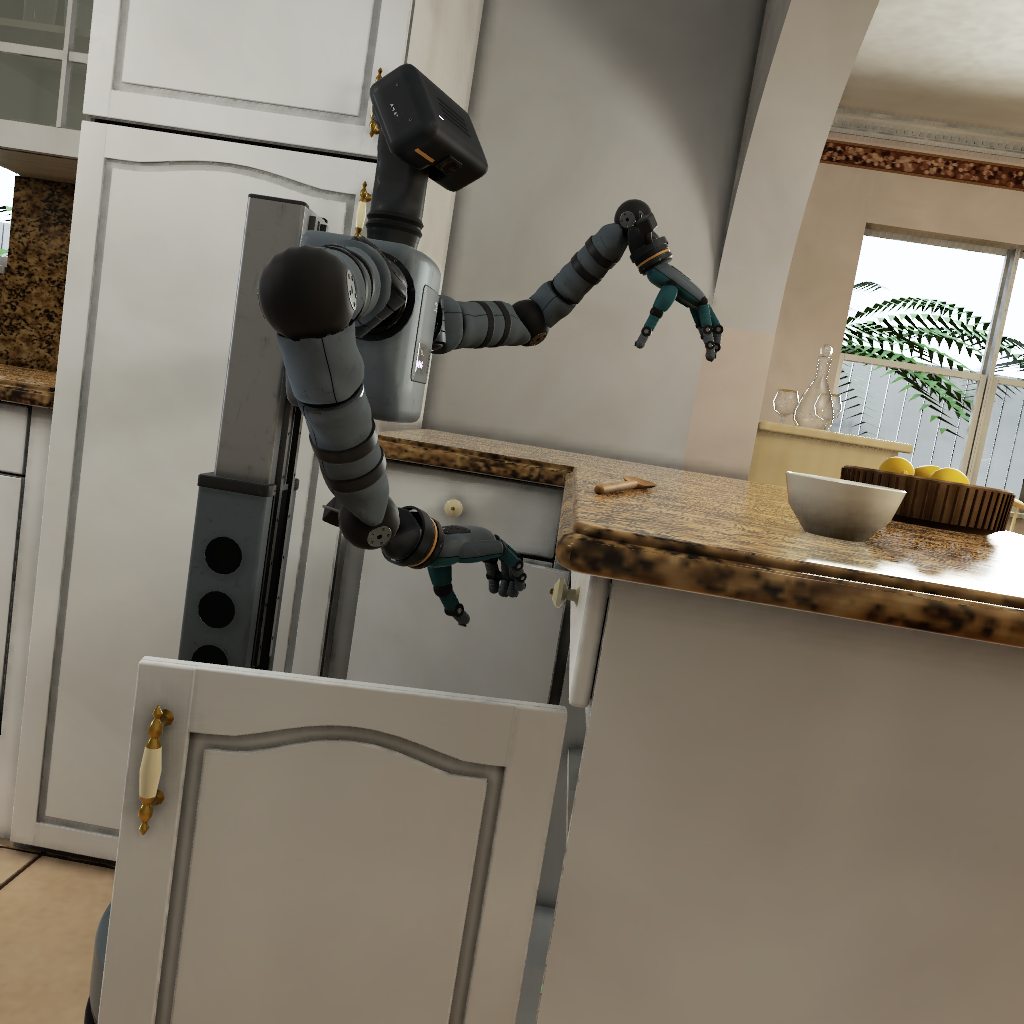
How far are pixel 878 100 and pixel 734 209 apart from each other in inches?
93.37

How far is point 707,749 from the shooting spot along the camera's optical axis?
0.811 metres

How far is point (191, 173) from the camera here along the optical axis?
5.230 ft

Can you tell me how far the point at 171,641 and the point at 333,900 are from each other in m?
0.994

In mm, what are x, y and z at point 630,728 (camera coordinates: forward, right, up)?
(813, 108, -198)

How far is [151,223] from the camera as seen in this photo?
1.608 m

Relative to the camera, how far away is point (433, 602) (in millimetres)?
1631

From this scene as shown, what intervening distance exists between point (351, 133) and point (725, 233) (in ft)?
3.454

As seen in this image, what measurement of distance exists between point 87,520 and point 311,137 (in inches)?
32.14

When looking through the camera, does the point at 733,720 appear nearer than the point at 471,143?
Yes

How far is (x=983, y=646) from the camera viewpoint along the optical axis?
78.4 cm

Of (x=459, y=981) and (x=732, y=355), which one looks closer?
(x=459, y=981)

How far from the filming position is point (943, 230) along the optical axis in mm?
4217

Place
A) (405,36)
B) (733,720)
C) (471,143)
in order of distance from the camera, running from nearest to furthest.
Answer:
1. (733,720)
2. (471,143)
3. (405,36)

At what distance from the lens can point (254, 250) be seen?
1.154 metres

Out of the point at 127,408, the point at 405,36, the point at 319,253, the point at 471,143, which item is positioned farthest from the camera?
the point at 127,408

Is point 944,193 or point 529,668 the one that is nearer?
point 529,668

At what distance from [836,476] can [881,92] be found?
2403 millimetres

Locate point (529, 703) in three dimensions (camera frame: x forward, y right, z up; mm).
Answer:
(830, 16, -179)

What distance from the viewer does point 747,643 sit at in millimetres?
798

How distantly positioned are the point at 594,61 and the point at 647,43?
136mm

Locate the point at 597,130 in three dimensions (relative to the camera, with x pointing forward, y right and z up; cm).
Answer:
(223.7, 21.5, 95.9)

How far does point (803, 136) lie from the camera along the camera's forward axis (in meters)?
2.051
